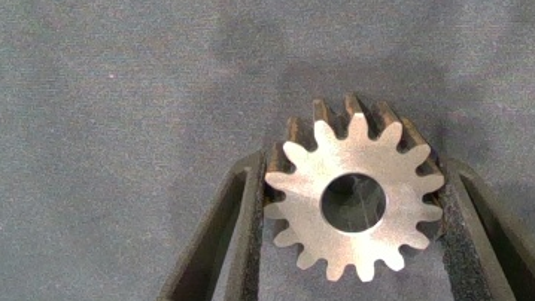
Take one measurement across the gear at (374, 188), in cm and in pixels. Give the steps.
Actual size ≈ 3.8 cm
Endpoints: (273, 188), (438, 188)
Apparent size = 438 - 273 = 165 px
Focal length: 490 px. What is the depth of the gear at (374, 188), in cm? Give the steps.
Depth = focal length · actual size / apparent size = 490 · 3.8 / 165 = 11.3 cm
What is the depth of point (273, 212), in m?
0.112
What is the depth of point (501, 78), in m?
0.126
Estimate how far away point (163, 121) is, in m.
0.128
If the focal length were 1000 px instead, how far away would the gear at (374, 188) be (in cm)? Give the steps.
Depth = focal length · actual size / apparent size = 1000 · 3.8 / 165 = 23.0 cm
